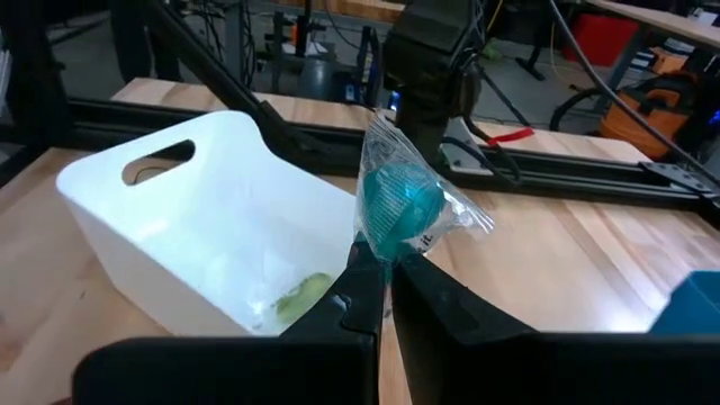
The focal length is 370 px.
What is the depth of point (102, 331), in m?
0.215
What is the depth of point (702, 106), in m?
2.304
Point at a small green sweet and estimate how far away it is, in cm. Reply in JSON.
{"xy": [304, 296], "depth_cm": 24.8}
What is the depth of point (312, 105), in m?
0.519
